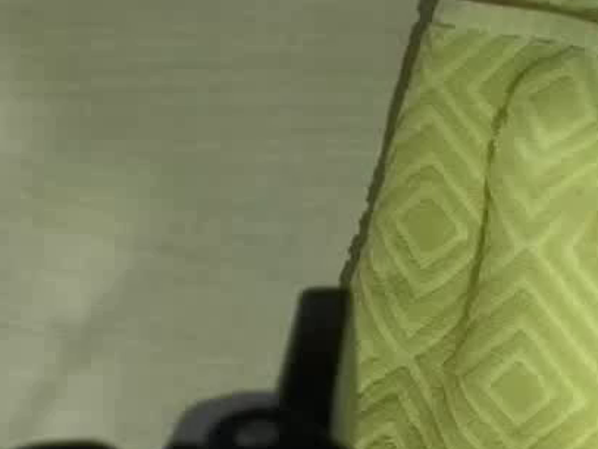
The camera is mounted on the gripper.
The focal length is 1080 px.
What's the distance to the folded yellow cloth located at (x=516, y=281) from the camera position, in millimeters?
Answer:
around 408 millimeters
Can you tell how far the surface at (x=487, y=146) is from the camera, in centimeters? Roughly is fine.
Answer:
around 41 centimeters
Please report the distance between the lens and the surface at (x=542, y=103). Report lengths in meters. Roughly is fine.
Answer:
around 0.40 meters
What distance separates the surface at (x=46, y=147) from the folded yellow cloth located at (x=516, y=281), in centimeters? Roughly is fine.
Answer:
around 21 centimeters
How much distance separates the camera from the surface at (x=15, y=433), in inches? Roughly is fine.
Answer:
around 20 inches
